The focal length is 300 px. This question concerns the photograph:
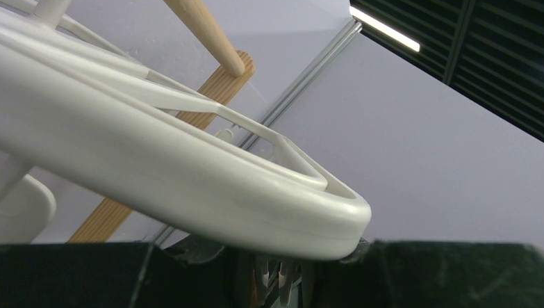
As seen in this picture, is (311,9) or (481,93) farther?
(481,93)

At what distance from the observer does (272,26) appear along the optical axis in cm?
71.1

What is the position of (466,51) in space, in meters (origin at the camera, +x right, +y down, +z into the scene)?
(1.443, -0.762, 2.178)

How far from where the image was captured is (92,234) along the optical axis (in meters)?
0.492

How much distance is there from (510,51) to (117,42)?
238.3 centimetres

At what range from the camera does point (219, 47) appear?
37.3 centimetres

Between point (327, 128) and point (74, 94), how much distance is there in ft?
2.695

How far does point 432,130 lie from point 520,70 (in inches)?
72.40

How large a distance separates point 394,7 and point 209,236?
2.753 m

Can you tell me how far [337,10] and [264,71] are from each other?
0.274 m

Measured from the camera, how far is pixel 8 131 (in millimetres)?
65

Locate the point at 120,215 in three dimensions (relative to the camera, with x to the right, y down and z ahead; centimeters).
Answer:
(-24.5, 9.9, 49.0)

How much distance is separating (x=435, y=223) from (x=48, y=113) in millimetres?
788

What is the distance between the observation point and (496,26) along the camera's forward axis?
1.886 meters

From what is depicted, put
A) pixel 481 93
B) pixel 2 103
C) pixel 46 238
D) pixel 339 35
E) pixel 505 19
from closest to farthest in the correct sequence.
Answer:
pixel 2 103 < pixel 46 238 < pixel 339 35 < pixel 505 19 < pixel 481 93

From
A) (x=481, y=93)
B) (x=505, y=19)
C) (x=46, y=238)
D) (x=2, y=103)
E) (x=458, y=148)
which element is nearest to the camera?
(x=2, y=103)

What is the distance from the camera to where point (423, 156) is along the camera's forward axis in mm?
752

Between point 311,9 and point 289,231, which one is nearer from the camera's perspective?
point 289,231

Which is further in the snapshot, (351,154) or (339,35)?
(339,35)

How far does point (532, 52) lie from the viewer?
183.5cm

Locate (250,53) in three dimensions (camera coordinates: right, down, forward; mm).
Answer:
(-50, -238, 716)

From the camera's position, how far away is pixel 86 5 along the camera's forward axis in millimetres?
448

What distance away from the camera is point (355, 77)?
0.881 meters
